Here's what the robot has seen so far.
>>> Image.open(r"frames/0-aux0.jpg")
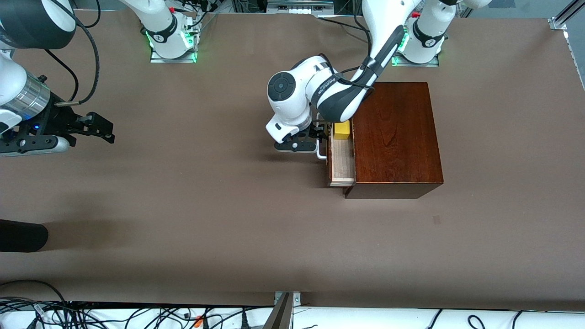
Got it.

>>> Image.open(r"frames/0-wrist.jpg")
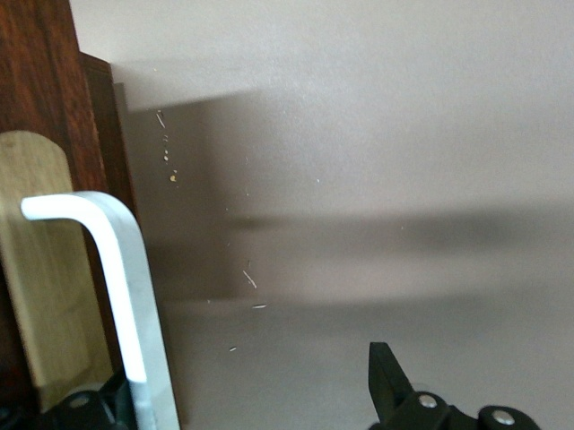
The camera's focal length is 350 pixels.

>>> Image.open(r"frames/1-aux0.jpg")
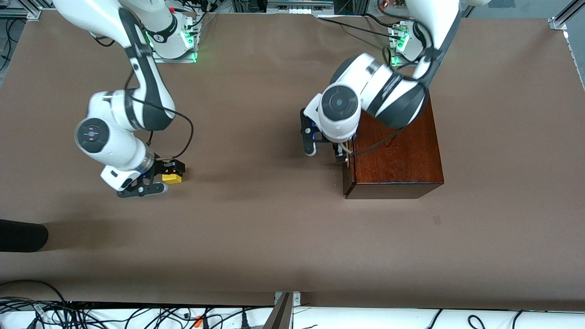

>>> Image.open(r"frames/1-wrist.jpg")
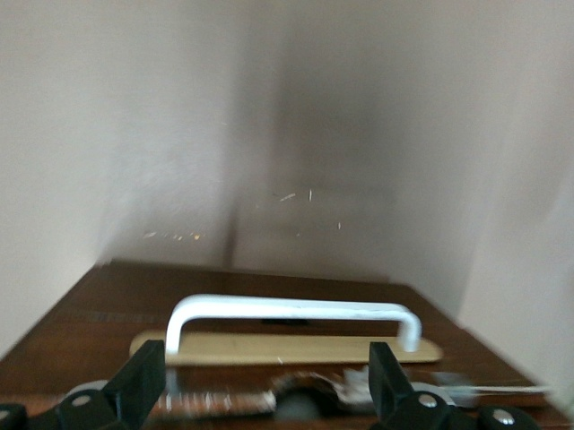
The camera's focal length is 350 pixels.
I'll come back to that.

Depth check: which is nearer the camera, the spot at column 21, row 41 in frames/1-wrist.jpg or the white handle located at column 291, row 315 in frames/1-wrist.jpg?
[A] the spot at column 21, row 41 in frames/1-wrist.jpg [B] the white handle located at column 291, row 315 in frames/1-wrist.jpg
[B]
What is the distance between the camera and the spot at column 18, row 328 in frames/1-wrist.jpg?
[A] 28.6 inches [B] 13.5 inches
[B]
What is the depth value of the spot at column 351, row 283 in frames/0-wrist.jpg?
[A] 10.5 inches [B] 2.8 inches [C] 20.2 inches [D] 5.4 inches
[A]
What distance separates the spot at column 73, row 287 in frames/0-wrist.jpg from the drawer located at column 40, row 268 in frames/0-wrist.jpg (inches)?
0.6 inches
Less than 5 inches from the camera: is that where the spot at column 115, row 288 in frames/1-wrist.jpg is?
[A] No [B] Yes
[A]
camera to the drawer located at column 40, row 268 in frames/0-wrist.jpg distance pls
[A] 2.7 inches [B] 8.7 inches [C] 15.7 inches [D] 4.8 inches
[D]
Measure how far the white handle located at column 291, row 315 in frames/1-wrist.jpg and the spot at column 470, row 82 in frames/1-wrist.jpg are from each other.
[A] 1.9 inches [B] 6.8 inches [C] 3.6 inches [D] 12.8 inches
[D]
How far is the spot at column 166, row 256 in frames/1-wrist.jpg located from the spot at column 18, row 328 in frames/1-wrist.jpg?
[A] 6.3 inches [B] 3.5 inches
[A]
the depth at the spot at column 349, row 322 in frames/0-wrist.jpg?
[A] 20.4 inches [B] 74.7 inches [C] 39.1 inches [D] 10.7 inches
[D]
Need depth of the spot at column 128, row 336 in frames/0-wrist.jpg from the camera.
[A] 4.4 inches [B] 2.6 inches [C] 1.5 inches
[A]
